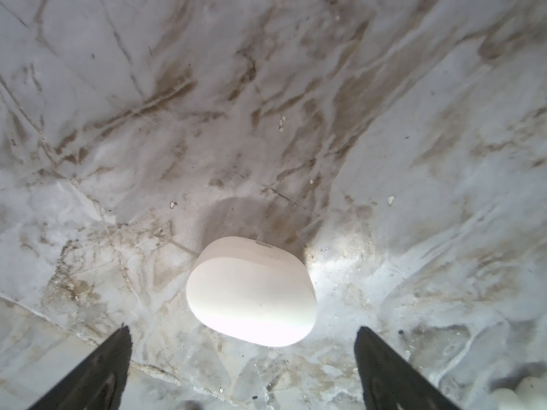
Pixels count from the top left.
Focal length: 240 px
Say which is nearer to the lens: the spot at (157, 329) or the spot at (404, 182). The spot at (404, 182).
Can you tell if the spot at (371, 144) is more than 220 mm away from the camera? No.
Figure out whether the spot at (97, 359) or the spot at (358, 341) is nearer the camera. The spot at (97, 359).
